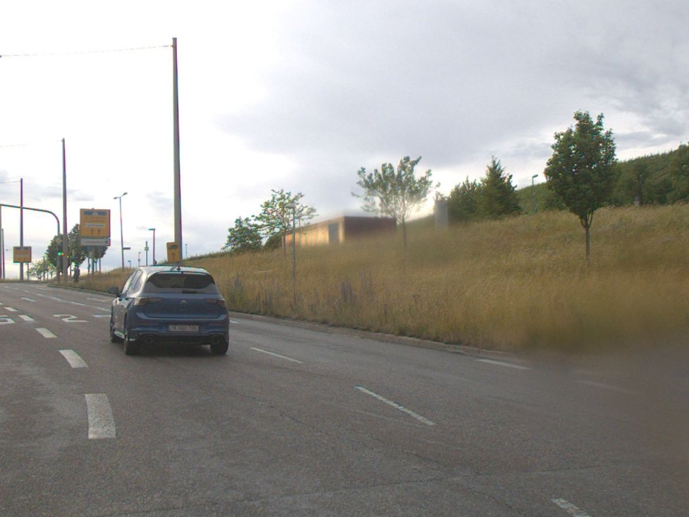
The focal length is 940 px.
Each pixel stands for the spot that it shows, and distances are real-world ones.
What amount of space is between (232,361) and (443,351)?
4.57 meters

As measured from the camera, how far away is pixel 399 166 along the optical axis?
145 ft

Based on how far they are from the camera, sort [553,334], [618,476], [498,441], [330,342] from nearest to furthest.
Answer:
[618,476], [498,441], [553,334], [330,342]

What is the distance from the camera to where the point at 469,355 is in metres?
17.2

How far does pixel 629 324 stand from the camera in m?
15.5

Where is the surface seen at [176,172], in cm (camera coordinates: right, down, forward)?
(-808, -393, 4469)

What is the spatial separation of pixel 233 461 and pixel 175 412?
2514 millimetres

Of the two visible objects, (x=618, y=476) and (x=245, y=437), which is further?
(x=245, y=437)

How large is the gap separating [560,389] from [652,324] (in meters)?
3.70

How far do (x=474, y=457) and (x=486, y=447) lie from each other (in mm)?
402

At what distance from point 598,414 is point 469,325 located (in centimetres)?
898

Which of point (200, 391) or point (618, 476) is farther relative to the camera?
point (200, 391)

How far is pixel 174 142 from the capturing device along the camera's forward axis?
147ft

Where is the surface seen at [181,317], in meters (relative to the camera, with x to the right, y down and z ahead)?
(-2.59, 0.90, 14.75)

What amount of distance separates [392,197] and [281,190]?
1253cm

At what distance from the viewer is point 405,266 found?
43.9 m

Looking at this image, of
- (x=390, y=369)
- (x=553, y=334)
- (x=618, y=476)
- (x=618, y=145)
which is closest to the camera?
(x=618, y=476)

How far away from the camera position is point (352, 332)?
2245cm

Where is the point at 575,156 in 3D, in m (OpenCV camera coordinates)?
(8.15, -3.45, 33.35)

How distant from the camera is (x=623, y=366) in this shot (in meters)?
14.3

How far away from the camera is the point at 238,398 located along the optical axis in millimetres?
10621

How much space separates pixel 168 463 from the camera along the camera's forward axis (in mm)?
7116

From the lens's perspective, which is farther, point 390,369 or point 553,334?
point 553,334
